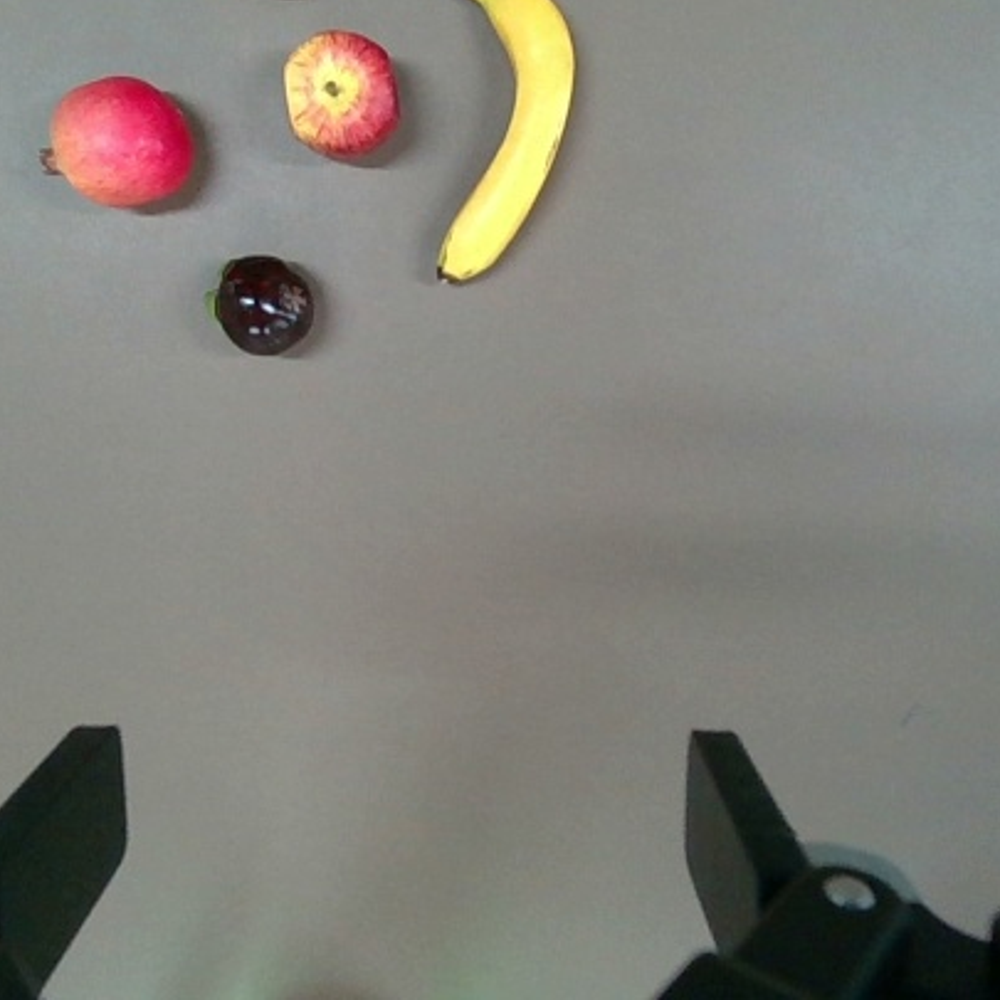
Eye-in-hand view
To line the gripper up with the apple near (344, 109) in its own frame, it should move 5.9 cm left and 20.3 cm up.
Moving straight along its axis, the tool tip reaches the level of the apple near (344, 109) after 39.7 cm.
